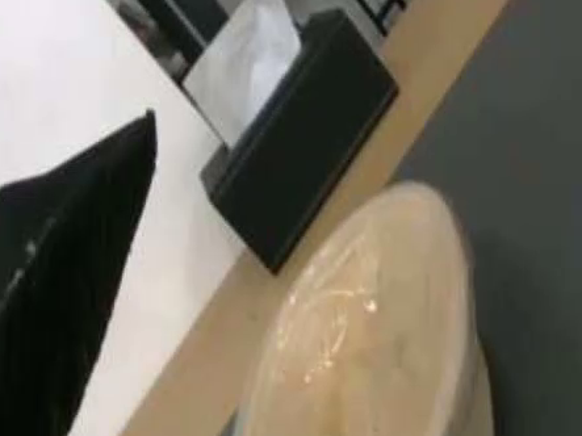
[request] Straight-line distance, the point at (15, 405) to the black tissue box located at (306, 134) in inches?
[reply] 21.8 inches.
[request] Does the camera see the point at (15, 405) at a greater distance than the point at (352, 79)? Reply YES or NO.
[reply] NO.
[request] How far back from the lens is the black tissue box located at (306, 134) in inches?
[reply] 24.9 inches.
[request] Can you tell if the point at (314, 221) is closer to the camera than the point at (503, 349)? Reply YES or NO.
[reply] NO.
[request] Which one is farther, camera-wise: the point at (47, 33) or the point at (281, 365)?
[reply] The point at (47, 33).
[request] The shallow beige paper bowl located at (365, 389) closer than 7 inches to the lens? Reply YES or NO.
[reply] NO.
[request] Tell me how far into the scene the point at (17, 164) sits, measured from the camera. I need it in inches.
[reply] 28.9 inches.
